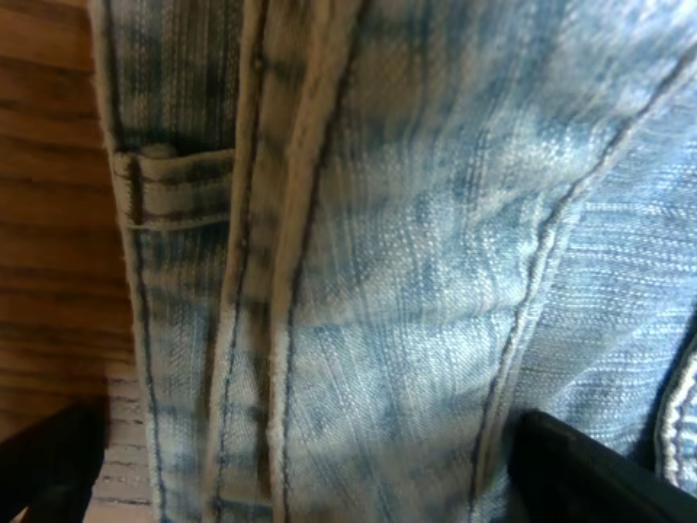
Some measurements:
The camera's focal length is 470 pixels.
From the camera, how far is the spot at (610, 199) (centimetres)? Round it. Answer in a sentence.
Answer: The depth is 9cm.
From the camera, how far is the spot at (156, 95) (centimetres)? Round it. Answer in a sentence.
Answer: The depth is 7cm.
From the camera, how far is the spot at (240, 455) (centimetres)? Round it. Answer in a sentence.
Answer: The depth is 9cm.
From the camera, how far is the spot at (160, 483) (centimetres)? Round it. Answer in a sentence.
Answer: The depth is 10cm.
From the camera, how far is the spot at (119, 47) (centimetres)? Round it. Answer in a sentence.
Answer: The depth is 7cm.
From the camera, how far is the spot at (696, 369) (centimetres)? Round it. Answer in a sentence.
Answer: The depth is 10cm.
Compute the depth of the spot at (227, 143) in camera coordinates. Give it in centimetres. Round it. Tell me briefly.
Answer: Estimated at 8cm.
